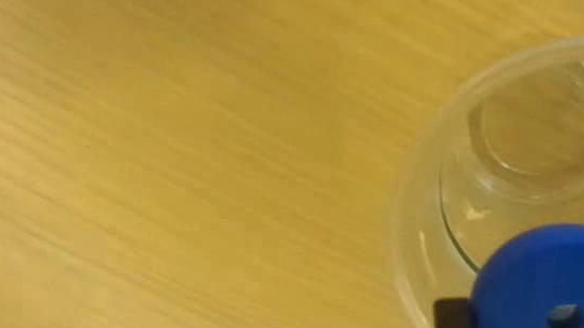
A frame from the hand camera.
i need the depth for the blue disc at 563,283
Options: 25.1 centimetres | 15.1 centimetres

15.1 centimetres

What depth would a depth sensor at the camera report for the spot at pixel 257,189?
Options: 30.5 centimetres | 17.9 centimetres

30.5 centimetres

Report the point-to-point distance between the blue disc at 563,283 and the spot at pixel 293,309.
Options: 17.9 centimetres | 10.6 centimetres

17.9 centimetres

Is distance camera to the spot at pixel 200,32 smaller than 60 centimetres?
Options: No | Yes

Yes

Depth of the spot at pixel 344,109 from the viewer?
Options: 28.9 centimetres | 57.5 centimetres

28.9 centimetres

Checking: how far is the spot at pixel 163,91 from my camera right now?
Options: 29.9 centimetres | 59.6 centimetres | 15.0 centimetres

29.9 centimetres

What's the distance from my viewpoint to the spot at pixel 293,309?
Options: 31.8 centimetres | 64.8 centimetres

31.8 centimetres

